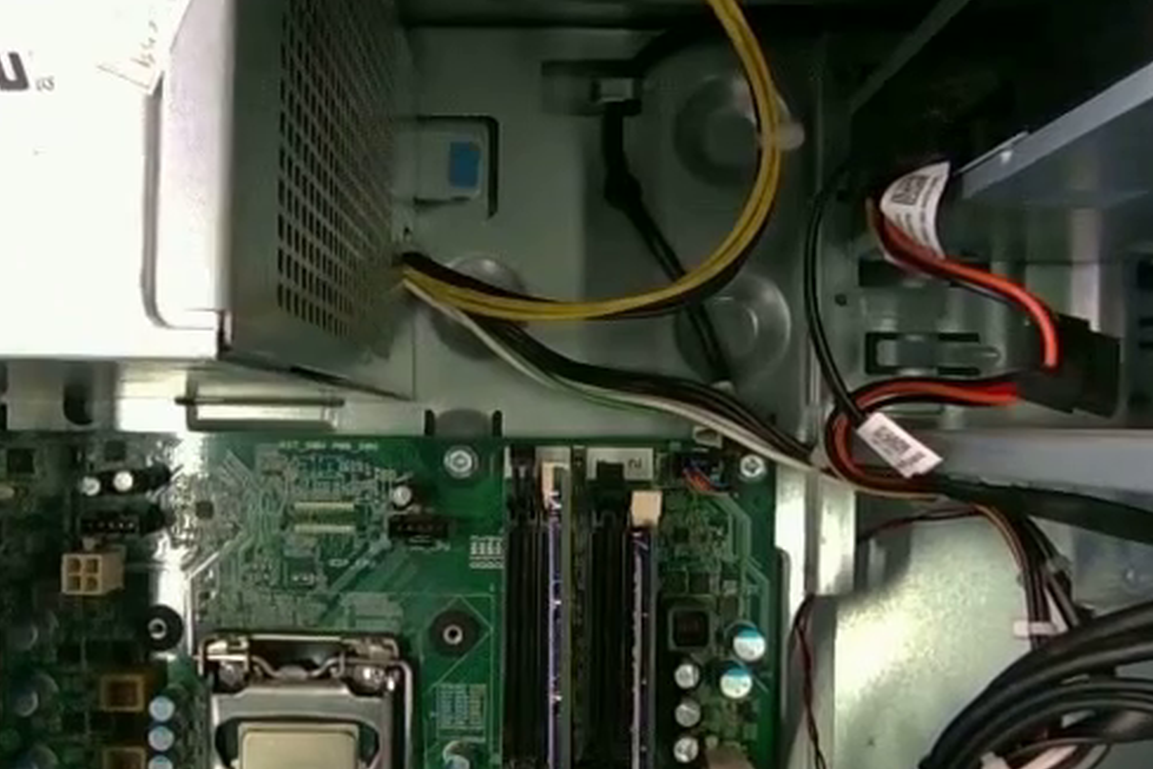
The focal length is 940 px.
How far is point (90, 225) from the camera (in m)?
0.09
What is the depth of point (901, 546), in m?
0.24
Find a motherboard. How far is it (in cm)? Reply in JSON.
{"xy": [142, 678], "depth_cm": 23.0}
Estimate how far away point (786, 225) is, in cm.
24.2
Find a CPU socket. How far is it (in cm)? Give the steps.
Position in the image: (310, 713)
Endpoints: (213, 765), (404, 765)
Span in the image = 404 - 213 = 191 px
Actual span ≈ 4.7 cm
Distance from the camera = focal length · actual span / span in the image = 940 · 4.7 / 191 = 23.1 cm
